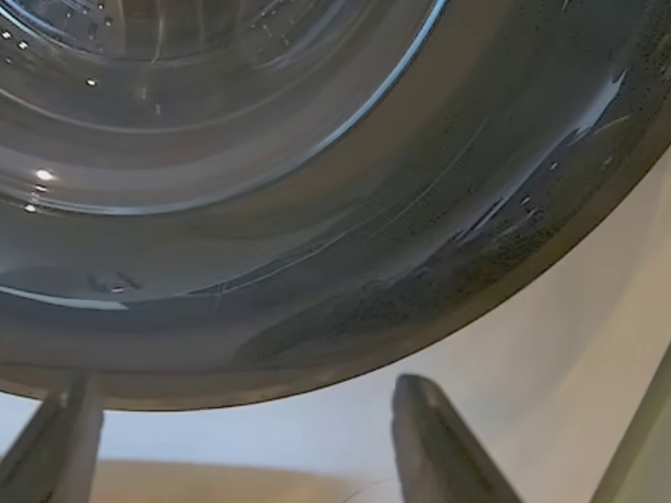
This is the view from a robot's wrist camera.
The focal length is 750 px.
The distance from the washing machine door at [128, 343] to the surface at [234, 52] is 14.6 cm.
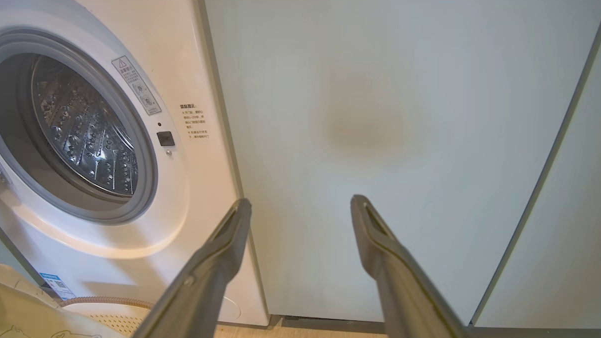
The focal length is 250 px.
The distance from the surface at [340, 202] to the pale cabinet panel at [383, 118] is 13.5 cm.
